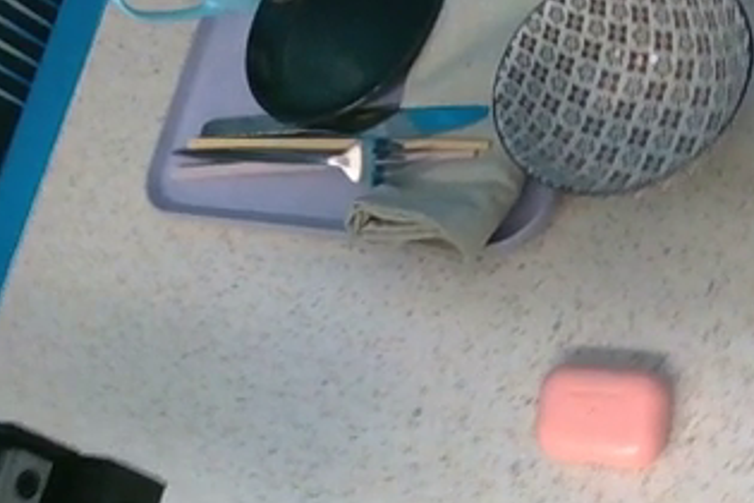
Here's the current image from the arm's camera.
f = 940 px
width of the pink case = 5.7 cm
